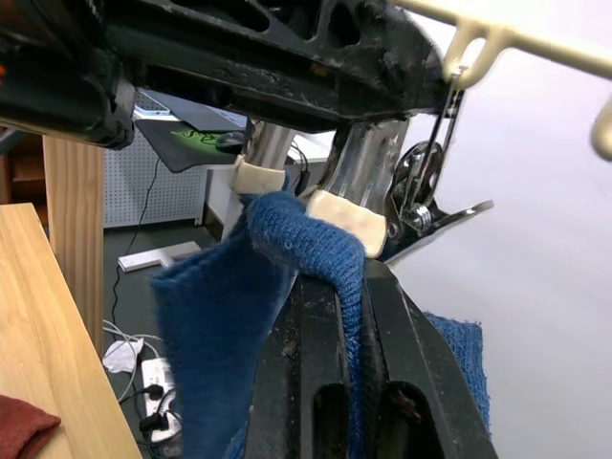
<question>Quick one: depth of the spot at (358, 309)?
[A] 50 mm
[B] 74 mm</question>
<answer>B</answer>
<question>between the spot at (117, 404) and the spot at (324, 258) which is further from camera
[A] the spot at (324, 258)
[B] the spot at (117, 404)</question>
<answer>B</answer>
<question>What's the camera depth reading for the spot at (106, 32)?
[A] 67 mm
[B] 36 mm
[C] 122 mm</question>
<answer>A</answer>
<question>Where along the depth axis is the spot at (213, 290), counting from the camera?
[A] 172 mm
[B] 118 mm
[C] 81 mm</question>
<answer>B</answer>
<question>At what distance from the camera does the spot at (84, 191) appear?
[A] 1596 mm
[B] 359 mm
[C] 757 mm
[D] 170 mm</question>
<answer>B</answer>
